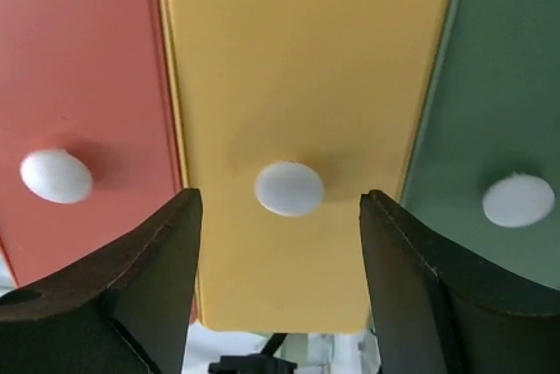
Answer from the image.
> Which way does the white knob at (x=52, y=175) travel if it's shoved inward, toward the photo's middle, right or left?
right
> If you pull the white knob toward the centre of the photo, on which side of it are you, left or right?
right
